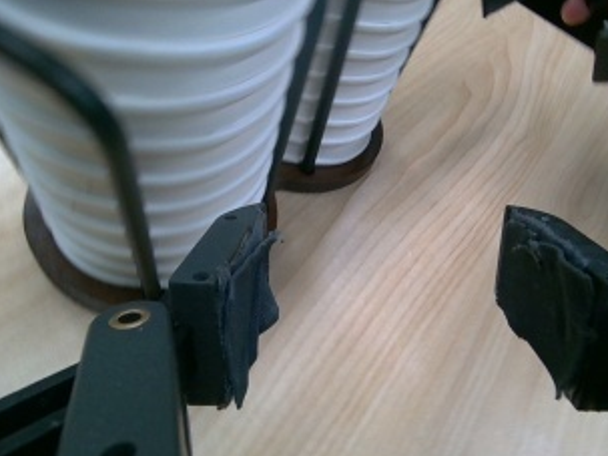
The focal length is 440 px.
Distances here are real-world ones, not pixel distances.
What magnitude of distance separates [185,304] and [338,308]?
14.3 centimetres

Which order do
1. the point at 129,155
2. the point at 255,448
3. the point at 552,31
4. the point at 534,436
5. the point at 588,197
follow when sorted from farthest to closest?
the point at 552,31
the point at 588,197
the point at 534,436
the point at 255,448
the point at 129,155

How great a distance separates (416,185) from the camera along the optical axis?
26.6 cm

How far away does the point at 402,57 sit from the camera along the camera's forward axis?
0.204 meters

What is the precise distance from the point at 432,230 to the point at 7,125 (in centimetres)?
20.0

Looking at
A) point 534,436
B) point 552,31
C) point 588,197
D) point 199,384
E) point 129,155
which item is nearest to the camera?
point 199,384

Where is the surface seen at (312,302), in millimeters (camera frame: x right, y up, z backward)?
(4, -35, -207)

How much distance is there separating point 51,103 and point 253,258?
0.199 ft

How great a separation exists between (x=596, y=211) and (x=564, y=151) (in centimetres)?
5.8

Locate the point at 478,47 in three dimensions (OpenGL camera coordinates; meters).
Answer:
(0.160, 0.165, -0.385)

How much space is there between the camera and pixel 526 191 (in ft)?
0.937

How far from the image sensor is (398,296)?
21.8 cm

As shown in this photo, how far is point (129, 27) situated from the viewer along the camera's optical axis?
0.281 feet

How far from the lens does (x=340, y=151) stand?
235 mm

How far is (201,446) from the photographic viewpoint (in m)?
0.164

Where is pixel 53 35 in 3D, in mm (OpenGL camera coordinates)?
(-46, 35, -84)

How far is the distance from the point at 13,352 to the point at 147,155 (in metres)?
0.109

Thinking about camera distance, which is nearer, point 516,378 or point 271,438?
point 271,438

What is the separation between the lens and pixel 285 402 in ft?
0.587

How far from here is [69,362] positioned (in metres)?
0.172

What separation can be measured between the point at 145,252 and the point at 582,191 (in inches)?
11.86

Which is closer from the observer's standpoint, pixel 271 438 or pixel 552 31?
pixel 271 438

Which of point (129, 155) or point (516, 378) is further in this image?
point (516, 378)
